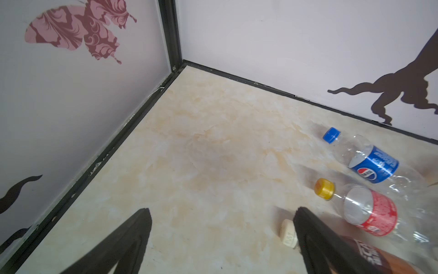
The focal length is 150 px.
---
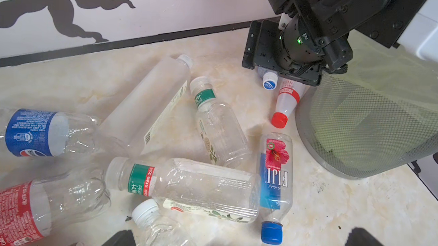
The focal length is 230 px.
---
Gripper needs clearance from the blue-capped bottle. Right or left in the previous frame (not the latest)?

Left

